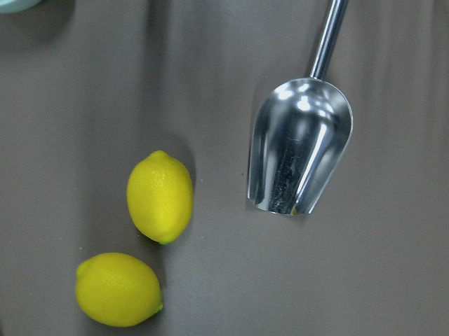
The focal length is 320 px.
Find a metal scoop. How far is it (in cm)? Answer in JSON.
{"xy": [303, 129], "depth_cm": 33.0}
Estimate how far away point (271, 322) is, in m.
0.37
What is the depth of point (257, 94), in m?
0.36
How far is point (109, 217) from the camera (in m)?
0.36
